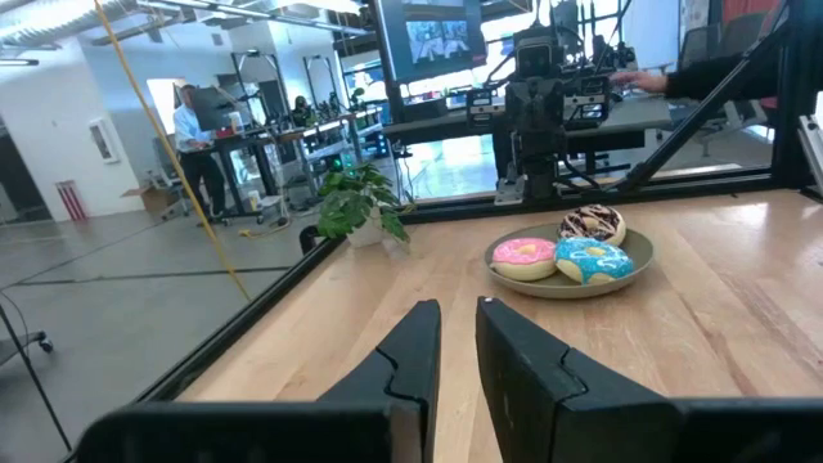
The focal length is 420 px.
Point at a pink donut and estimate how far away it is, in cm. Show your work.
Location: (524, 255)
Opposite edges: (493, 259), (553, 259)
Size in pixels = 553 − 493 = 60 px
Real size ≈ 7.0 cm
Depth = focal length × real size / size in pixels = 420 × 7.0 / 60 = 49.0 cm
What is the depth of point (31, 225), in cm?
524.1
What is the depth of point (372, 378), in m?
0.065
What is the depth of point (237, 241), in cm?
371.7
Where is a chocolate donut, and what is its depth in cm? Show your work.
Location: (596, 223)
Opposite edges: (563, 218), (626, 228)
Size in pixels = √((626 − 563)² + (228 − 218)²) = 64 px
Real size ≈ 7.9 cm
Depth = focal length × real size / size in pixels = 420 × 7.9 / 64 = 51.8 cm
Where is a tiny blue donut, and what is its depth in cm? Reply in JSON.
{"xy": [593, 261], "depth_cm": 44.7}
